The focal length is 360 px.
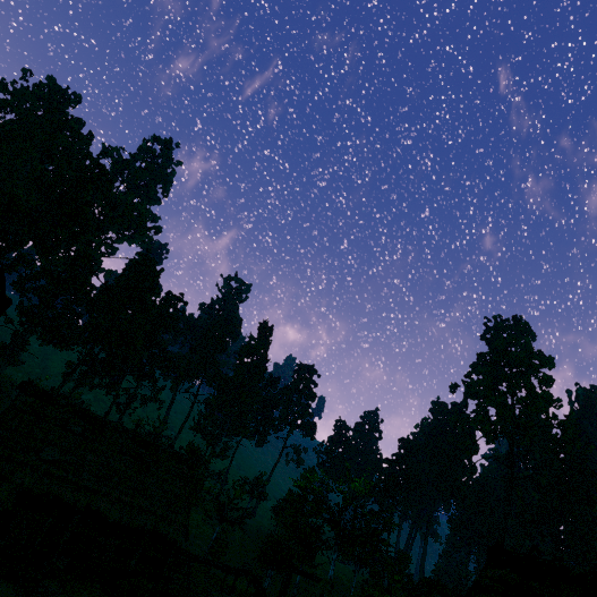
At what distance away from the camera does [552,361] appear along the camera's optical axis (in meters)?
63.2

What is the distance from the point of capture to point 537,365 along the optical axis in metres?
62.8

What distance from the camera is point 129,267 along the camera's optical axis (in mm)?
51062

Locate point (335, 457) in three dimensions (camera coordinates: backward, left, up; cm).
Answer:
(-7343, -762, -3284)

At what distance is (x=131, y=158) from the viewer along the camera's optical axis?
70645 millimetres

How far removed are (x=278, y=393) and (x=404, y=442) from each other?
92.5 ft

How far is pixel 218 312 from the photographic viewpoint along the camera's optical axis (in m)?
76.9

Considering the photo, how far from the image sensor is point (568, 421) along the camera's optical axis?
182 ft

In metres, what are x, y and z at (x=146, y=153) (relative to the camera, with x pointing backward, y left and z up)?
(-75.52, 31.50, 29.79)

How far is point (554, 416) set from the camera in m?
54.8

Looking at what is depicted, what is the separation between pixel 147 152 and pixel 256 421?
59182mm

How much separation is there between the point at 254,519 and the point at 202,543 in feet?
69.8

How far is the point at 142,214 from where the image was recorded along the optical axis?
59.3m

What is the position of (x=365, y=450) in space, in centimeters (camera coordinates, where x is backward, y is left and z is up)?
(-7644, -1419, -3260)

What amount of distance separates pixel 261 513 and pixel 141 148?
7736cm

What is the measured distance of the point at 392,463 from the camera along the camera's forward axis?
217ft
